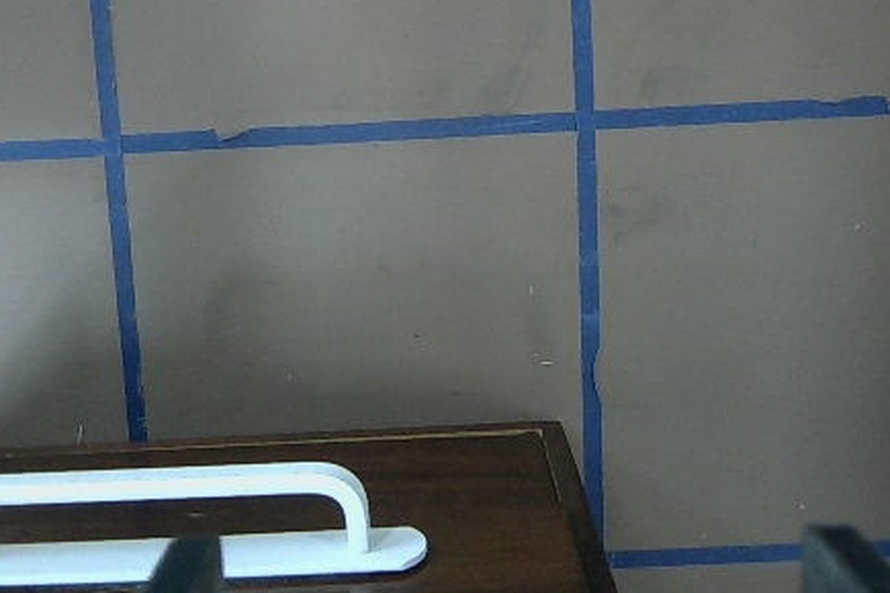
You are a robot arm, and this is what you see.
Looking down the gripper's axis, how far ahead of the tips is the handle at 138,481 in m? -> I'd say 0.17 m.
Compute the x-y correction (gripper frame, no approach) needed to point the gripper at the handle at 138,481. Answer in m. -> The gripper should go 0.12 m left and 0.06 m down.
